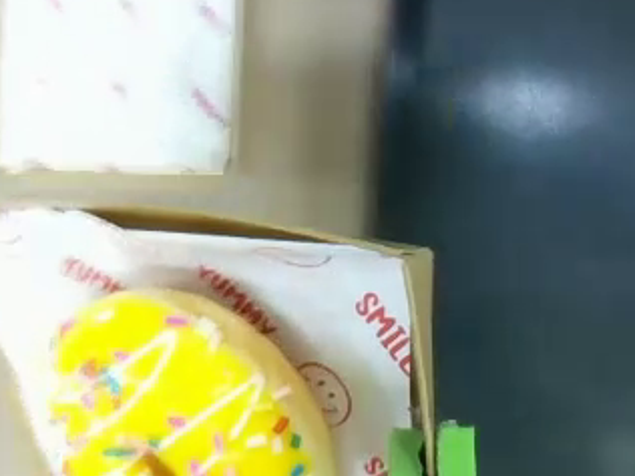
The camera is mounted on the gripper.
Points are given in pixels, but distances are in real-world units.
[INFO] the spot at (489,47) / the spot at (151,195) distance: 19 centimeters
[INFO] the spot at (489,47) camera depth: 34 centimeters
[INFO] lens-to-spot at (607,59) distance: 34 centimeters
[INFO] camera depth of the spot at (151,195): 39 centimeters
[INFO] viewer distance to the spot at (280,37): 36 centimeters
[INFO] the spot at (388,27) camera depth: 32 centimeters
